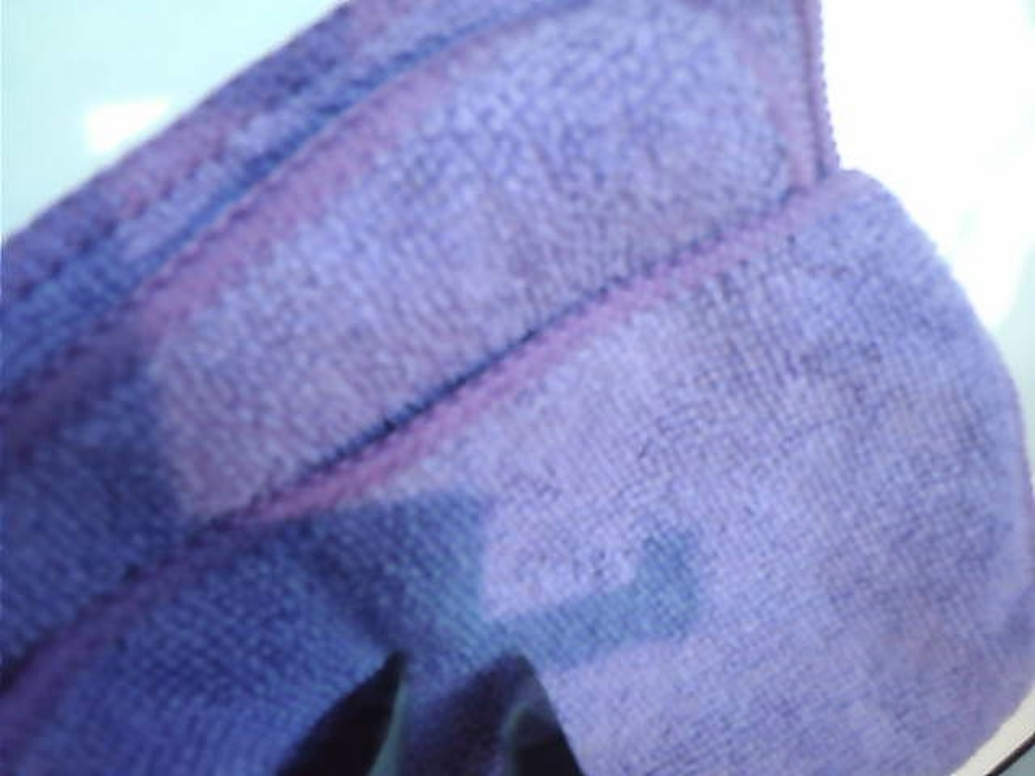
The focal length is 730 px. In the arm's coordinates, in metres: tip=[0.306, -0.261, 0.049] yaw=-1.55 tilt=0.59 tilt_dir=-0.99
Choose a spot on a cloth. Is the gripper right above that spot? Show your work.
Cloth: pixel (647, 406)
Spot straight below the gripper: (438, 657)
Gap right in the picture ≈ 0.032 m
Gap up in the picture ≈ 0.032 m
Picture right, in the arm's axes = (cos(yaw), sin(yaw)) = (cos(-1.55), sin(-1.55)) = (0.021, -1.000)
Picture up, in the arm's axes = (-sin(yaw), cos(yaw)) = (1.000, 0.021)
Move = gap right × picture right + gap up × picture up = 0.032 × (0.021, -1.000) + 0.032 × (1.000, 0.021) = (0.033, -0.031) m
Goal = tip + move = (0.306, -0.261) + (0.033, -0.031) = (0.339, -0.292) m
Distance to move = √(0.033² + (-0.031)²) = 0.045 m
Lined up (within 0.02 m)? 0.045 ≥ 0.02, so no
